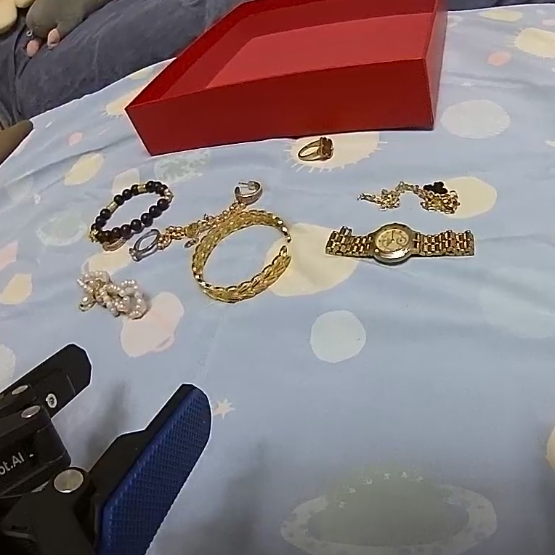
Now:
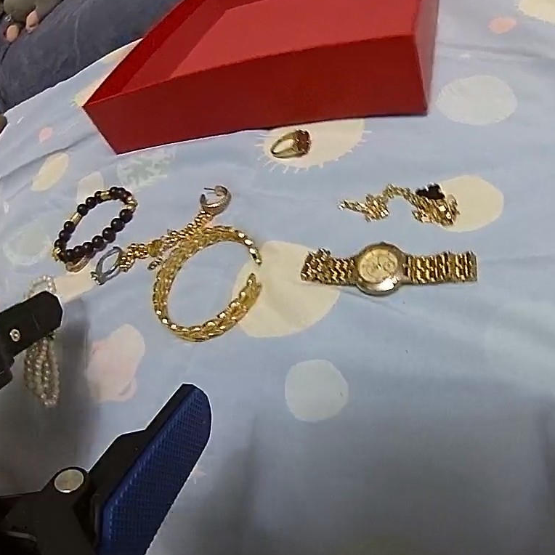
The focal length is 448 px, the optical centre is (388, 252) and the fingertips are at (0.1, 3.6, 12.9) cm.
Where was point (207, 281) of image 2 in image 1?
[240, 255]
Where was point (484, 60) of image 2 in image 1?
[483, 87]
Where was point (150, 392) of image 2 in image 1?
[187, 344]
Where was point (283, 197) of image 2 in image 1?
[308, 191]
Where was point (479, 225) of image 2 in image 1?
[475, 213]
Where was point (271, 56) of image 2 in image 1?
[296, 74]
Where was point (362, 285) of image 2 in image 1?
[378, 255]
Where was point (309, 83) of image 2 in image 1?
[330, 100]
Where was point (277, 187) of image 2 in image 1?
[303, 184]
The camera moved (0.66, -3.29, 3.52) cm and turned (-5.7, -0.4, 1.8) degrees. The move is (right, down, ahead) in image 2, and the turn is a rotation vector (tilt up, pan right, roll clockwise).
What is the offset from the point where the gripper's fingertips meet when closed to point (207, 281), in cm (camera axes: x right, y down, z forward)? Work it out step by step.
Same point in image 1: (240, 255)
Lens distortion: small
Corrected for the turn = (240, 255) rotated by (5.7, 0.4, -1.8) degrees = (242, 215)
Parallax in y = 215 - 281 = -66 px
Pixels from centre = 215 - 252 = -37 px
Depth = (focal length × move down - pixels from centre × move ahead) / parallax = (448 × (-3.29) - (-37) × 3.52) / (-66) = (-1473.92 - (-130.24)) / (-66) = -1343.68 / (-66) = 20.4 cm
Right of the camera ≈ -8.7 cm
Down from the camera ≈ 1.4 cm
Offset = (right, down, depth) - fingertips = (-8.7, 1.4, 20.4) - (0.1, 3.6, 12.9) = (-8.8, -2.2, 7.5) cm
Between the fingers? no
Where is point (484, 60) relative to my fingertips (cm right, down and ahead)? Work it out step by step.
Same point in image 1: (483, 87)
Lens distortion: too large to triangulate
Estimated depth ≈ 26.6 cm
Right of the camera ≈ 6.2 cm
Down from the camera ≈ -12.4 cm
Offset = (right, down, depth) - fingertips = (6.2, -12.4, 26.6) - (0.1, 3.6, 12.9) = (6.1, -16.0, 13.7) cm
Between the fingers? no
